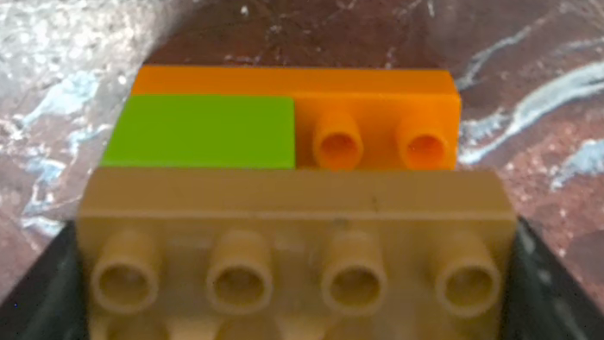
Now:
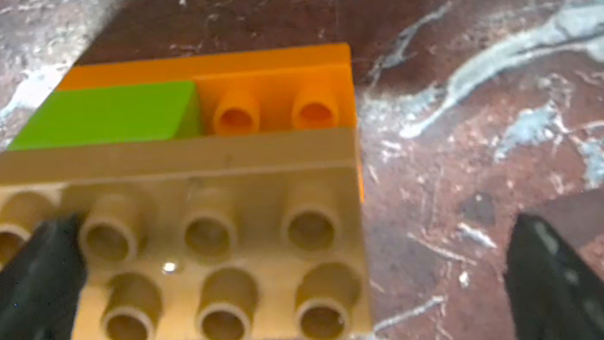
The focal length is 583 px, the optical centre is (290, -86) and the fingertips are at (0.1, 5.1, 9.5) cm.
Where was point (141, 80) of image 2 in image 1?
[236, 94]
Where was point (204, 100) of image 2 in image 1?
[302, 121]
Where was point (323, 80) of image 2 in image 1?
[432, 110]
